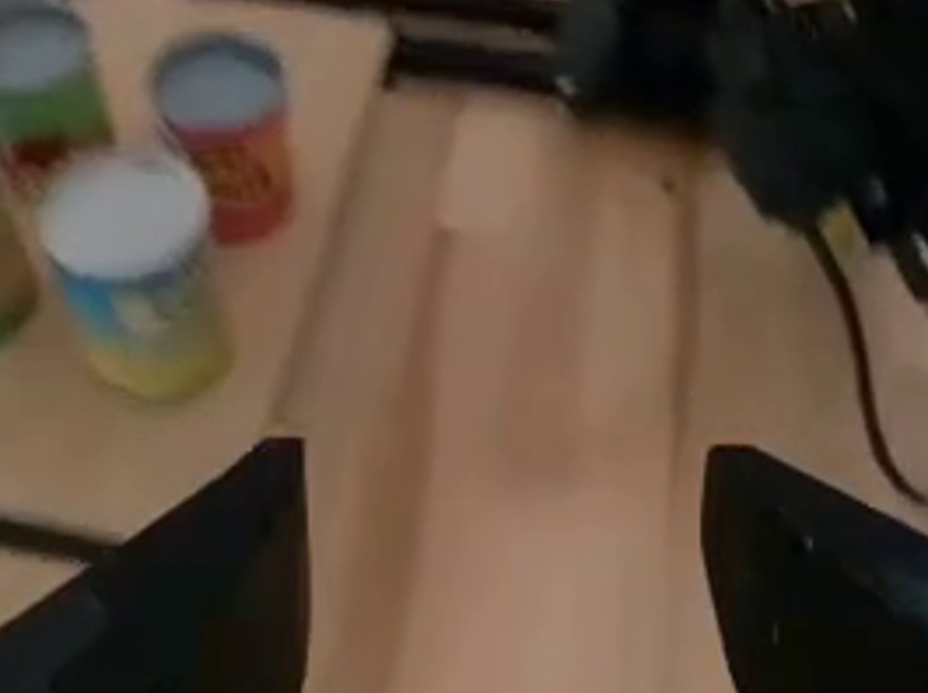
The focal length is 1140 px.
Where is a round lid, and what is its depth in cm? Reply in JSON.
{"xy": [127, 197], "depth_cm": 45.5}
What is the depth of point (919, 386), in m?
0.59
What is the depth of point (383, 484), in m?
0.54
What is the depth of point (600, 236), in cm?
64.0
